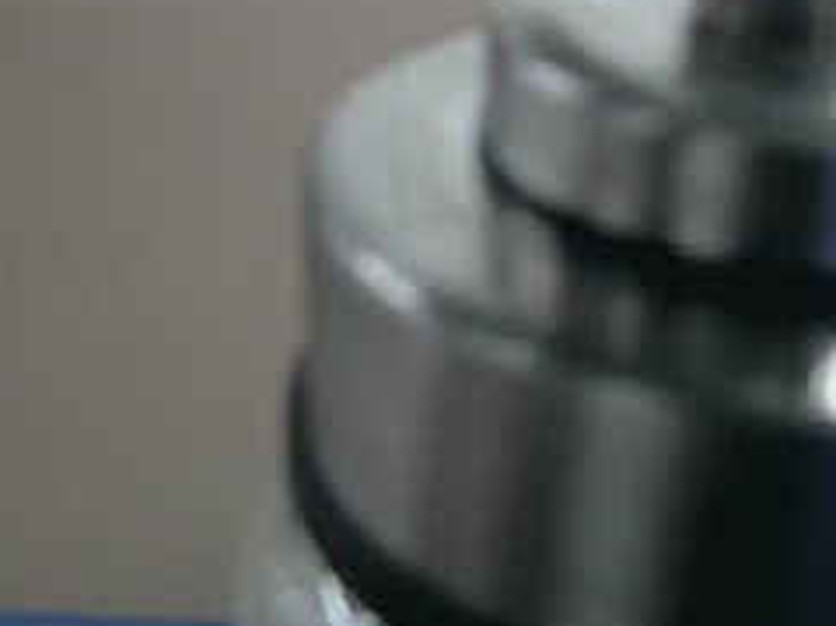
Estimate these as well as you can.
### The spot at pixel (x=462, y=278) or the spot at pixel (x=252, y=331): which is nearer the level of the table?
The spot at pixel (x=252, y=331)

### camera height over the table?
0.201 m

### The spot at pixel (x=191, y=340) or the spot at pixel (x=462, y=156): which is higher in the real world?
The spot at pixel (x=462, y=156)

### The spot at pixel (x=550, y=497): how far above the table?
0.160 m

